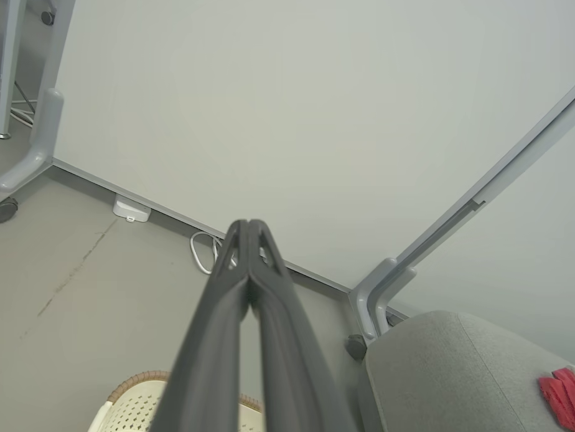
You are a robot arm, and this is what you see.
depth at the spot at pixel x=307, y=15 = 0.564 meters.
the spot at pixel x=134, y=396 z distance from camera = 0.384 meters.
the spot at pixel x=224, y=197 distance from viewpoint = 0.769 meters.
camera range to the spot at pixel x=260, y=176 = 0.742 meters.
